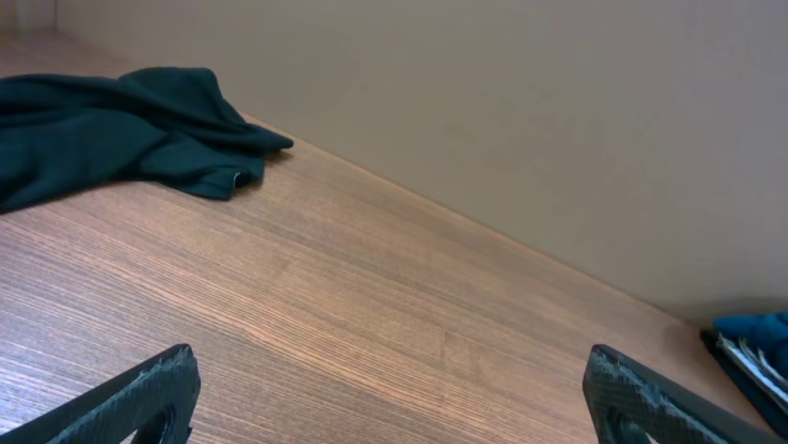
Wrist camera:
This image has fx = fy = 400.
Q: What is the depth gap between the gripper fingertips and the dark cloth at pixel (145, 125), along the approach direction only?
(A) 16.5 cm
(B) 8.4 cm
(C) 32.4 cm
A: C
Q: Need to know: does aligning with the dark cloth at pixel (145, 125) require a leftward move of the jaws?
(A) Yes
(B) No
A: A
